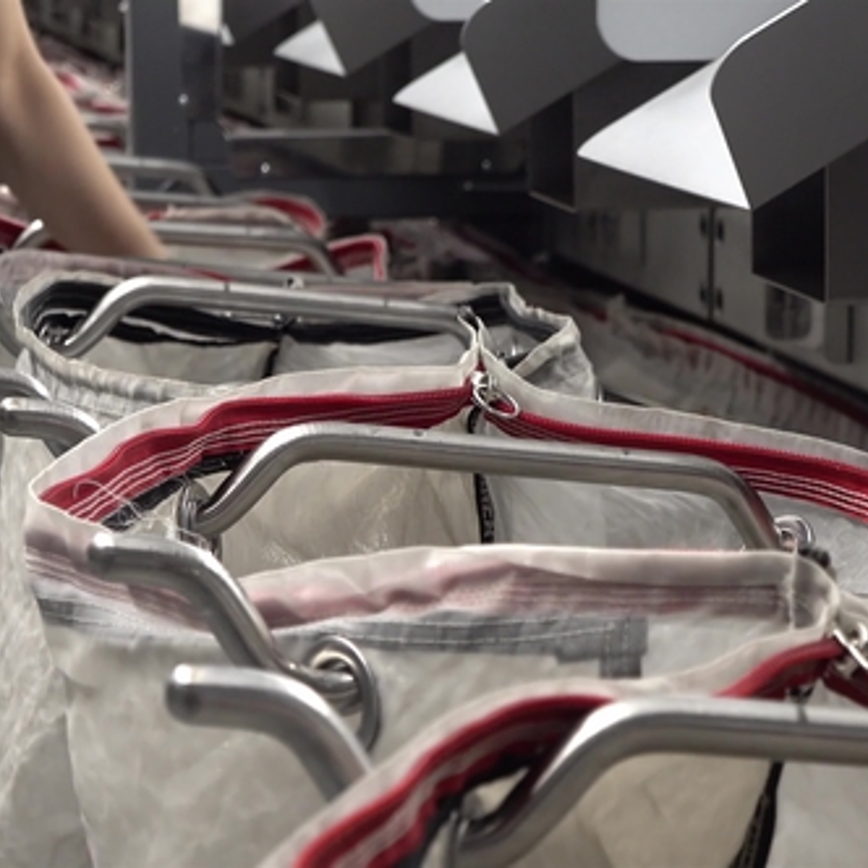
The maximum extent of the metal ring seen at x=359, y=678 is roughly 0.06 metres.
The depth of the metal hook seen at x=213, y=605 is 1.51 metres.
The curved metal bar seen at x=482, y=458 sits 1.69 metres from the camera.
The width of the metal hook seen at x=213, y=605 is 0.02 metres.
